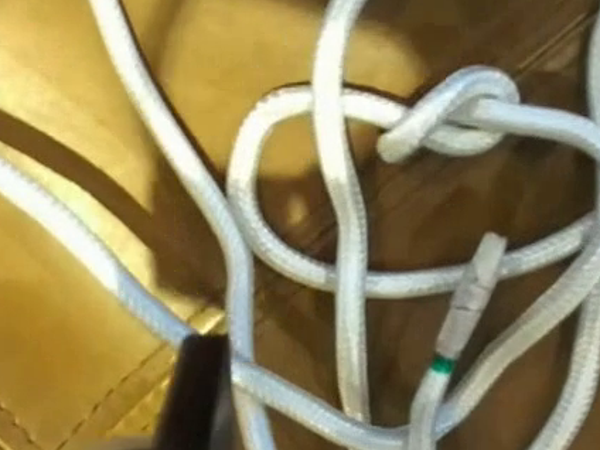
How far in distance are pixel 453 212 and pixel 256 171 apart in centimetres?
4.6

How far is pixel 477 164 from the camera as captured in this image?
0.23 metres

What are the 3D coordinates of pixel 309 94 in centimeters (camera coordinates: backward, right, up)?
(-23.1, 0.2, 2.9)

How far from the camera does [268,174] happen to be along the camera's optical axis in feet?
0.78

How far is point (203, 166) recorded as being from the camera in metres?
0.23

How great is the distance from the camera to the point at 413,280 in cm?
23.4

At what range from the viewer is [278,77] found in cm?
23.4

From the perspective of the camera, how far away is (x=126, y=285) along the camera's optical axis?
242 millimetres

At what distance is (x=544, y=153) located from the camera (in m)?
0.23

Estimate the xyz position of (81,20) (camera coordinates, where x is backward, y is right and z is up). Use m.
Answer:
(-0.237, -0.049, 0.046)

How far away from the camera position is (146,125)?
0.24 metres

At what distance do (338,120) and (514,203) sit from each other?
0.04 meters

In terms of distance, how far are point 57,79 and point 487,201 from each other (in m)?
0.10

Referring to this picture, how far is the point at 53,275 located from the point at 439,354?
9.3cm

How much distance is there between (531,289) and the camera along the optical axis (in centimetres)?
23.7

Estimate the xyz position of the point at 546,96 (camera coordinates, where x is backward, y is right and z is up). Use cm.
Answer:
(-23.0, 5.5, 2.8)

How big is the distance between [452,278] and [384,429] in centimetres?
3.9

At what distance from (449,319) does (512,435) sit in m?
0.04
